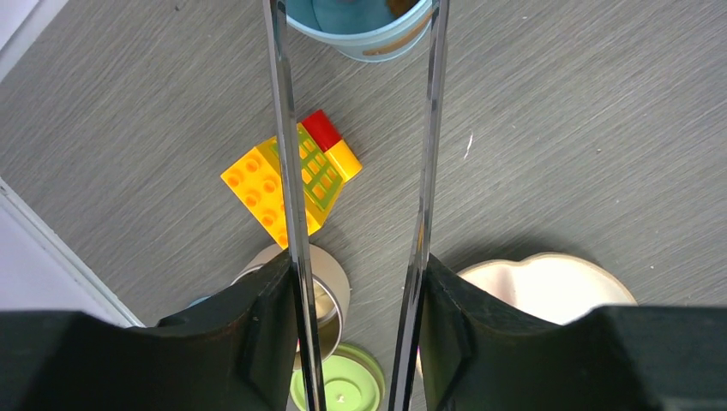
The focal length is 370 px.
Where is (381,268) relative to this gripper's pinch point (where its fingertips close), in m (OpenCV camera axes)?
(0.022, 0.045, 0.238)

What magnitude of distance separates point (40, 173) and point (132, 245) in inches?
4.77

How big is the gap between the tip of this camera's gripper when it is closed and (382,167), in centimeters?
21.4

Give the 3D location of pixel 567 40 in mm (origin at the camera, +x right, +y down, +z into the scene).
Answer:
(169, -139, 305)

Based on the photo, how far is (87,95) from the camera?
364 mm

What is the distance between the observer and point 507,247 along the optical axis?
365 mm

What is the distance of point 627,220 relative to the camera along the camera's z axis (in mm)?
344

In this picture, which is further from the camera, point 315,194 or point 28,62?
point 28,62

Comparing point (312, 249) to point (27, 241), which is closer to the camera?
point (312, 249)

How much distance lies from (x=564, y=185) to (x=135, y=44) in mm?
422

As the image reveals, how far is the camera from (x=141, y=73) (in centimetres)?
35.2

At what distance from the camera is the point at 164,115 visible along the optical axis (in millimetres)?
362

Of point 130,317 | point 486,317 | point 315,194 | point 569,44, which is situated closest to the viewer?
point 486,317

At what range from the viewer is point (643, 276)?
0.359 m

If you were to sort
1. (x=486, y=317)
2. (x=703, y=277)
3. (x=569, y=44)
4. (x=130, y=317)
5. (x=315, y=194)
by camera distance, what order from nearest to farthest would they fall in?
(x=486, y=317), (x=315, y=194), (x=569, y=44), (x=703, y=277), (x=130, y=317)

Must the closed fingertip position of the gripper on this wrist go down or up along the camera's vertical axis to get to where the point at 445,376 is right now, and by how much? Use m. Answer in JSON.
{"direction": "down", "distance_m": 0.020}

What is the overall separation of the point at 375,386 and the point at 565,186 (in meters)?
0.292

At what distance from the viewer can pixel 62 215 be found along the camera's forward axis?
40.9 centimetres

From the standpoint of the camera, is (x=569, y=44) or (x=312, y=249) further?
(x=312, y=249)

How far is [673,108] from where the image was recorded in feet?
1.021

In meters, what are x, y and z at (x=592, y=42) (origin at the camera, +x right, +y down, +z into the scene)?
(0.190, -0.137, 0.303)

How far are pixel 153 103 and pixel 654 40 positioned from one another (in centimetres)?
44.7

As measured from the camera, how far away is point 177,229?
0.399 meters

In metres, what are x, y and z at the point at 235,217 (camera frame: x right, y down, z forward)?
(-0.134, 0.010, 0.388)

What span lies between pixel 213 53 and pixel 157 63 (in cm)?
5.8

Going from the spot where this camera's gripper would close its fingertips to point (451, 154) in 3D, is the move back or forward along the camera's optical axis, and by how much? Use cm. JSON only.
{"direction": "forward", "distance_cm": 19.5}

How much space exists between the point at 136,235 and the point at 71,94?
154 millimetres
